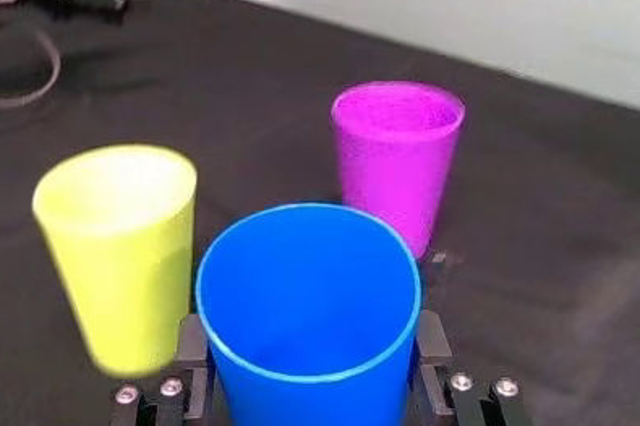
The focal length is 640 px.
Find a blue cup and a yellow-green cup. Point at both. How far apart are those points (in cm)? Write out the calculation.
Blue cup: at (308, 293), depth ≈ 19.6 cm
Yellow-green cup: at (114, 204), depth ≈ 28.2 cm
Difference across the image ≈ 8.3 cm
Depth difference = 28.2 - 19.6 = 8.6 cm
Total distance = √(difference across the image² + depth difference²) = √(8.3² + 8.6²) = 12.0 cm
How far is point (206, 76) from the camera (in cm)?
58.0
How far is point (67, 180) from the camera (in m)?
0.266
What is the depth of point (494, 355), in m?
0.278
